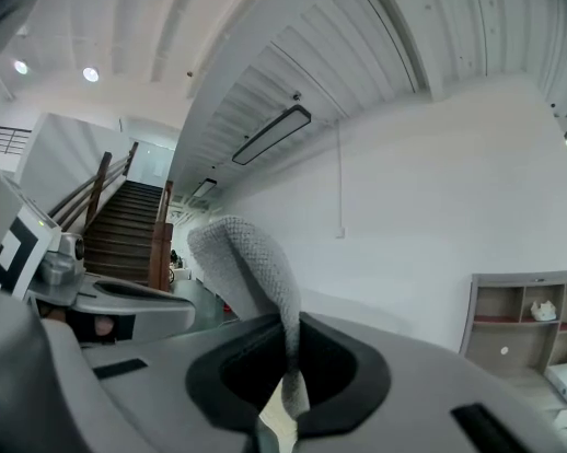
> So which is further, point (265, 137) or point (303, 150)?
point (303, 150)
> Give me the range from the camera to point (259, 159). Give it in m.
2.71
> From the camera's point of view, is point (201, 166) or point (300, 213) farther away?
point (201, 166)
